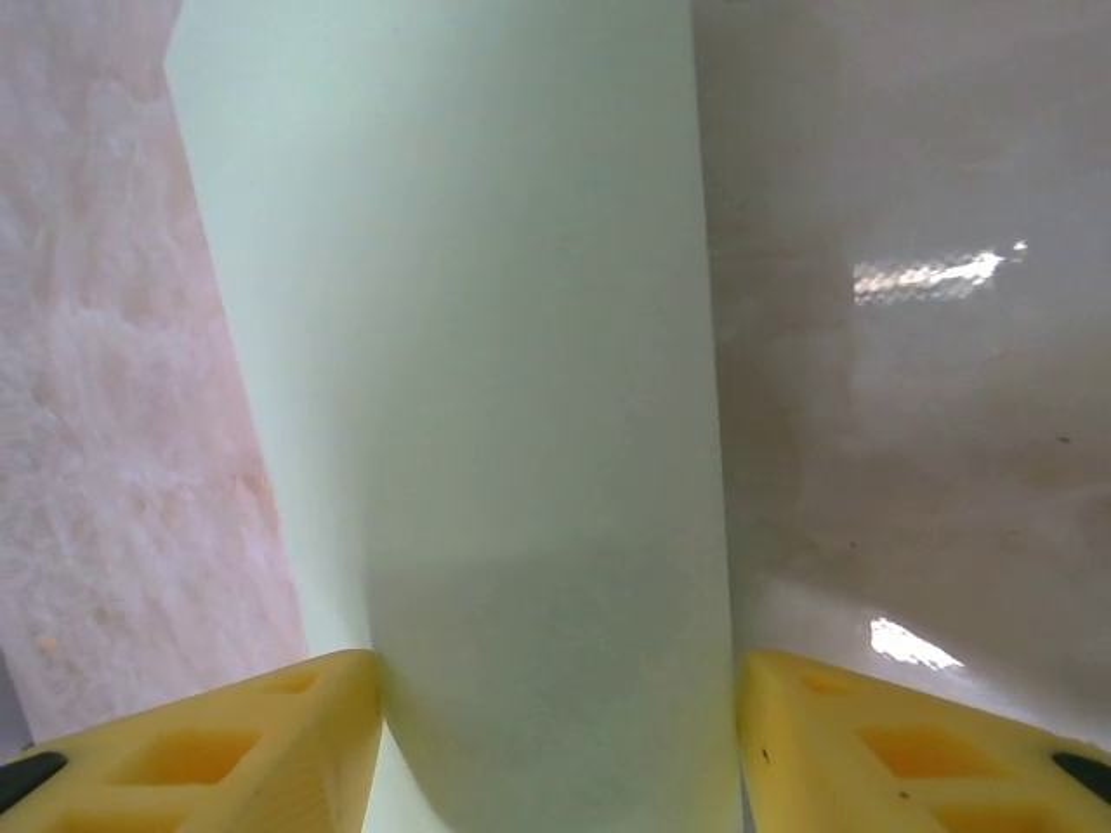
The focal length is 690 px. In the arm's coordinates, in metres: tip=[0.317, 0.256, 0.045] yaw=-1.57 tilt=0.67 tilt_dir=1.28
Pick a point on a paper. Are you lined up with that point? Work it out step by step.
Paper: pixel (448, 191)
Spot straight below the gripper: (560, 681)
Error right in the picture ≈ -0.011 m
Error up in the picture ≈ 0.064 m
Picture right, in the arm's axes = (cos(yaw), sin(yaw)) = (cos(-1.57), sin(-1.57)) = (0.001, -1.000)
Picture up, in the arm's axes = (-sin(yaw), cos(yaw)) = (1.000, 0.001)
Move = error right × picture right + error up × picture up = -0.011 × (0.001, -1.000) + 0.064 × (1.000, 0.001) = (0.064, 0.011) m
New position = tip + move = (0.317, 0.256) + (0.064, 0.011) = (0.381, 0.267) m
Length of the move = √(0.064² + 0.011²) = 0.065 m
Lined up (within 0.02 m)? 0.065 ≥ 0.02, so no
